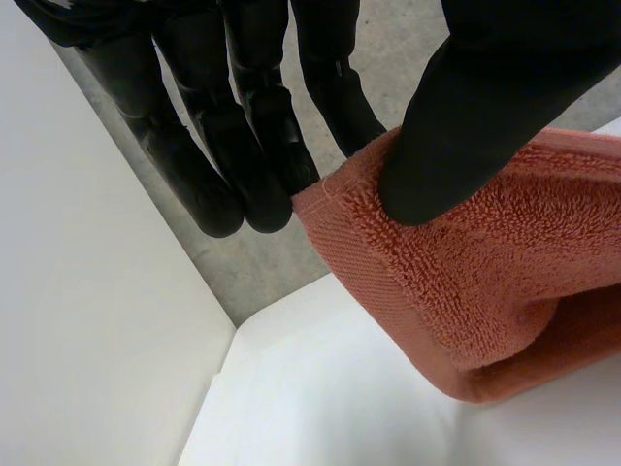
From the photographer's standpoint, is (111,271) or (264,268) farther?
(264,268)

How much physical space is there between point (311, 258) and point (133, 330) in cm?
30.7

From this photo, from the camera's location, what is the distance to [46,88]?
51.9cm

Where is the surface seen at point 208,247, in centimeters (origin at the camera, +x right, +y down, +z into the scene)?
(-17.5, 1.8, 64.4)

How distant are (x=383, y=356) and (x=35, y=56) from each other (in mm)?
609

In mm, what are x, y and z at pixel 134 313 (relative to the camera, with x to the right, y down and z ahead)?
(-214, 93, 458)

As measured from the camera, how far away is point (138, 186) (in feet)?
1.993

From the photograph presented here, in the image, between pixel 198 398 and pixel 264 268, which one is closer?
pixel 198 398

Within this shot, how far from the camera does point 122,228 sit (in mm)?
520

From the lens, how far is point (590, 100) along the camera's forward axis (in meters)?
0.600

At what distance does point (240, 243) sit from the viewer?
644 mm

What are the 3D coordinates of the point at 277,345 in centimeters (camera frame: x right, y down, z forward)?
(-4.2, 13.8, 48.3)

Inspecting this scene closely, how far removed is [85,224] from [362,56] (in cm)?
45.3

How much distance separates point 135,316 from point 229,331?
197 mm

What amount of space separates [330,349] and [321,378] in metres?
0.043

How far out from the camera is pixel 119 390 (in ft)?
1.247

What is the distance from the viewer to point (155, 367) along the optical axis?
0.442m

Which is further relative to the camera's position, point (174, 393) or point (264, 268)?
point (264, 268)

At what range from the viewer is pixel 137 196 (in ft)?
1.949

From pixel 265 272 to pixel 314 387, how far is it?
324 mm

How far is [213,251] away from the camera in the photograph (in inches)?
25.44
